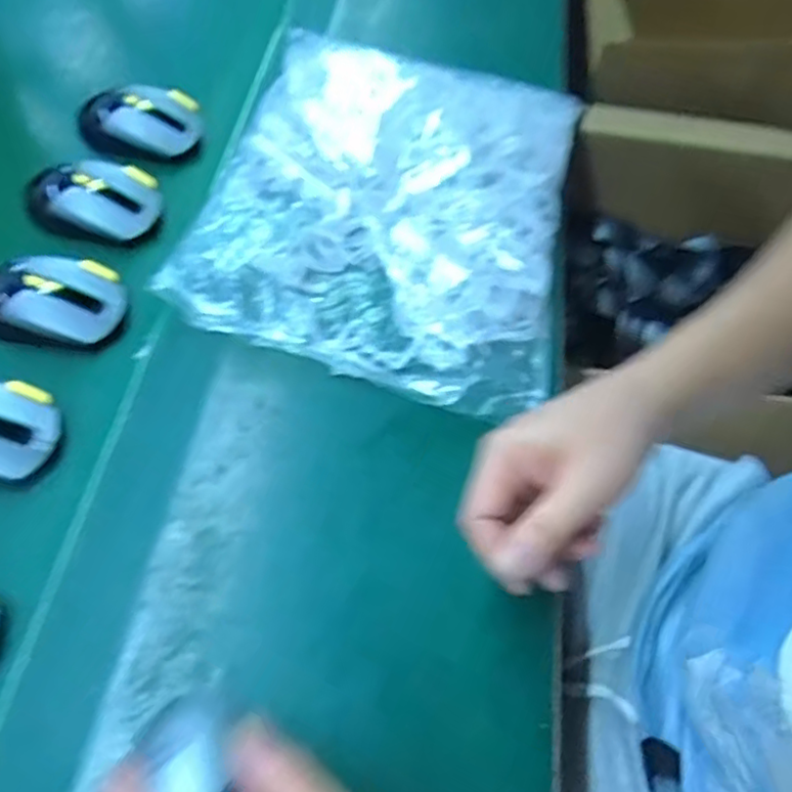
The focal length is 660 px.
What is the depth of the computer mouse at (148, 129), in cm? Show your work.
Edge pixels: (77, 115), (204, 131)
Actual span ≈ 11.7 cm
Span in pixels = √((204 - 77)² + (131 - 115)²) = 128 px
Distance = focal length · actual span / span in pixels = 660 · 11.7 / 128 = 60.3 cm
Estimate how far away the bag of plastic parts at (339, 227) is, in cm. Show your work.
Edge pixels: (152, 278), (549, 385)
Actual span ≈ 34.3 cm
Span in pixels = √((549 - 152)² + (385 - 278)²) = 411 px
Distance = focal length · actual span / span in pixels = 660 · 34.3 / 411 = 55.1 cm
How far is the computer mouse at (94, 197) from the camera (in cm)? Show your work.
Edge pixels: (24, 189), (163, 212)
Actual span ≈ 11.7 cm
Span in pixels = √((163 - 24)² + (212 - 189)²) = 141 px
Distance = focal length · actual span / span in pixels = 660 · 11.7 / 141 = 54.8 cm
